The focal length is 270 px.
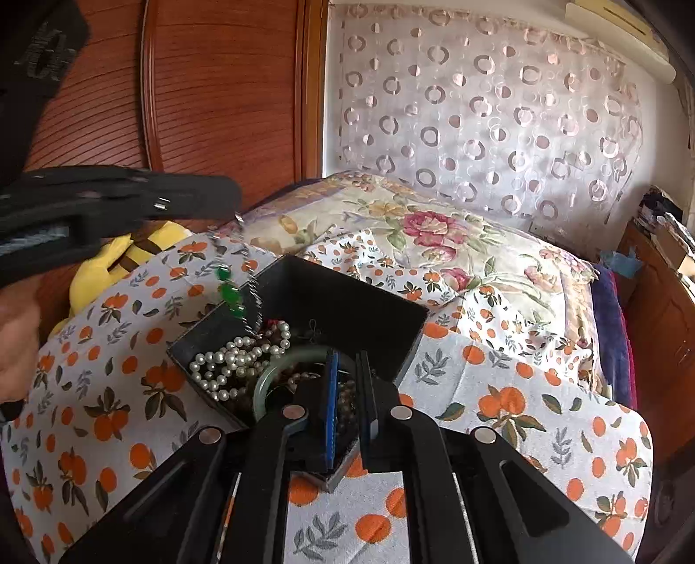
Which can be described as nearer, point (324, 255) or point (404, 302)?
point (404, 302)

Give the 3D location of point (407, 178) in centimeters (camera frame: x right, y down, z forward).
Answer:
(45.2, -79.5, 191.9)

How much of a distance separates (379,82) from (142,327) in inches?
82.20

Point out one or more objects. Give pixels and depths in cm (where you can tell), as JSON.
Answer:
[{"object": "black jewelry box", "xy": [348, 300], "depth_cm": 20.2}, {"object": "green jade bangle", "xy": [265, 383]}, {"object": "pearl necklace", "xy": [234, 361]}, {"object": "orange-print cloth", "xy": [501, 392], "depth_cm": 18.0}, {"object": "floral quilt", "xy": [436, 234], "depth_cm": 94.7}, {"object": "yellow plush toy", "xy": [107, 269]}]

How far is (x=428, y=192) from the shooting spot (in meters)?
1.888

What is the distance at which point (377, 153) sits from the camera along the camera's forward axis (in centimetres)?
192.4

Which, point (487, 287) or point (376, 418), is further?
point (487, 287)

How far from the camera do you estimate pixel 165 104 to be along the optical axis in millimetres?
544

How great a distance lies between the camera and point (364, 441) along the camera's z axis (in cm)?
7.1

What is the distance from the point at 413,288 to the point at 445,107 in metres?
1.528

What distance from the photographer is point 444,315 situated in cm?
45.2

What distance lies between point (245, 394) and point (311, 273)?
10.4 centimetres

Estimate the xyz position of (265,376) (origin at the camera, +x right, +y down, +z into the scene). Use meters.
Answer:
(-0.053, 0.061, 0.162)

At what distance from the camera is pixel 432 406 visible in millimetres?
176

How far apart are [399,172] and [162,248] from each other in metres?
1.821

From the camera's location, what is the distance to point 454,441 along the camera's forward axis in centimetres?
6.7

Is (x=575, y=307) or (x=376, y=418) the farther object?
(x=575, y=307)

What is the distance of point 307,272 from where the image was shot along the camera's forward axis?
21.3 centimetres
